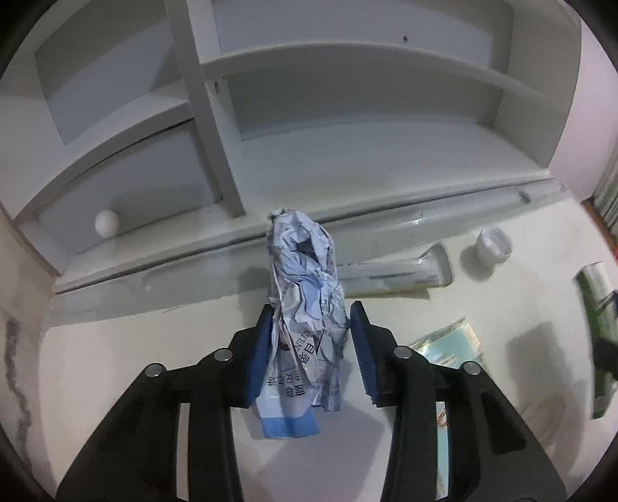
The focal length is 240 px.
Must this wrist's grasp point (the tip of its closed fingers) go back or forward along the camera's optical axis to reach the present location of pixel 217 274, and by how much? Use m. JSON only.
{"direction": "forward", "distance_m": 0.027}

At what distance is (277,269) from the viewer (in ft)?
0.369

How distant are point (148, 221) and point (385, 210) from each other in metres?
0.209

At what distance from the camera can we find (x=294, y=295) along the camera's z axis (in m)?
0.108

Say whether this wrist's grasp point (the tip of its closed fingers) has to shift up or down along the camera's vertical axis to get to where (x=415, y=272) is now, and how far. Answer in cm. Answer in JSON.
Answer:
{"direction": "up", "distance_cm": 2.1}

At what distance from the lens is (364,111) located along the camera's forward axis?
0.275 metres

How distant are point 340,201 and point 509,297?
0.158 metres

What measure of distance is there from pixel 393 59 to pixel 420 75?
20.6 cm

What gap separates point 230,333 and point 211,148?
0.387 ft

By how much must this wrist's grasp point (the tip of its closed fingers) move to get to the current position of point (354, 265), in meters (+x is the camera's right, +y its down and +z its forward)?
(0.029, -0.025, 0.021)

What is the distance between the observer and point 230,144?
172 mm

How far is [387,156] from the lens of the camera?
0.230m

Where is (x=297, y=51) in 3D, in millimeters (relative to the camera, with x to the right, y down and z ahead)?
(-7, -111, 98)

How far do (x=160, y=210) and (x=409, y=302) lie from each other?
0.206m

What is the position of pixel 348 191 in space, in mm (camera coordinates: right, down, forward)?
(33, -51, 198)

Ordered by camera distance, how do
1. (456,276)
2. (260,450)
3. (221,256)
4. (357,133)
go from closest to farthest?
(260,450)
(456,276)
(221,256)
(357,133)

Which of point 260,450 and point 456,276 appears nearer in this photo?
point 260,450

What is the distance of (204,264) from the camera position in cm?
16.4

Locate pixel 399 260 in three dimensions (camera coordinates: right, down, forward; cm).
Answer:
(6.1, 0.7, 15.4)

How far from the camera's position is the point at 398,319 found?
13.1 centimetres

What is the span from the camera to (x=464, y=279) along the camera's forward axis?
0.465ft

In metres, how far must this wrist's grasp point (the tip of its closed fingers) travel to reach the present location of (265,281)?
0.039

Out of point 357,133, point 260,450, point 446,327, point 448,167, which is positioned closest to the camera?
point 260,450

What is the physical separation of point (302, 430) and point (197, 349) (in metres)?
0.080

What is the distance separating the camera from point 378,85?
24.7 centimetres

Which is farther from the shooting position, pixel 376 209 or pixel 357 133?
pixel 357 133

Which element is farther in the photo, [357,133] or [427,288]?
[357,133]
